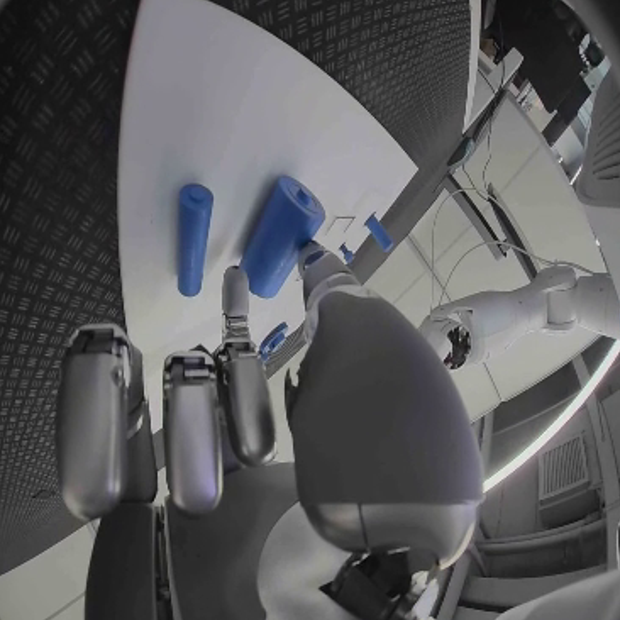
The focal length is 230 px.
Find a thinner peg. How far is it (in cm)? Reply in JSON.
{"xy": [193, 236], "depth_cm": 8.8}
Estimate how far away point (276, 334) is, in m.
0.38
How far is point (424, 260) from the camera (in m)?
1.38
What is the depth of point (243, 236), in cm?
13.8
